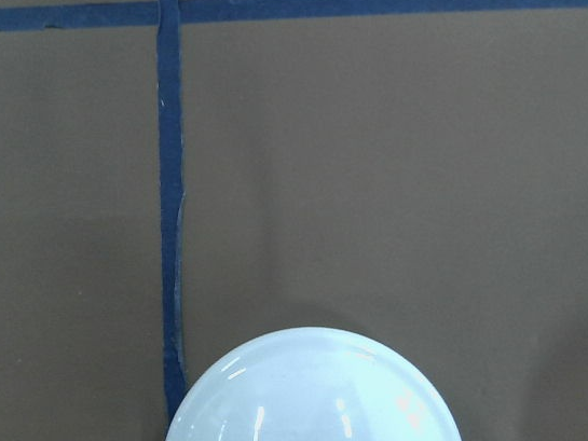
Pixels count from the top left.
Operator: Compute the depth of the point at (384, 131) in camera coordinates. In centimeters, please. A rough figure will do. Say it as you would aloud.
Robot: Twenty centimetres.
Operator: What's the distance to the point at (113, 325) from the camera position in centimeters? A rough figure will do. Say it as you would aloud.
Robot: Twenty centimetres.
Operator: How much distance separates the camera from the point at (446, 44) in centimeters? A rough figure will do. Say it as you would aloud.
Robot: Twenty centimetres.
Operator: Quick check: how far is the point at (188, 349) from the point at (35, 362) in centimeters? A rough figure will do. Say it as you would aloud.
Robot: Six centimetres.
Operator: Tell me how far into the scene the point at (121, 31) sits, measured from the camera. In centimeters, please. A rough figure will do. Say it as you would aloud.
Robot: Twenty centimetres.
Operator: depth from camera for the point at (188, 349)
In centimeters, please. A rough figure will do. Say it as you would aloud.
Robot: Twenty centimetres.
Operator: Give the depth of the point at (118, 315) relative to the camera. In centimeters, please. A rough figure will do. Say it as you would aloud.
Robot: Twenty centimetres.
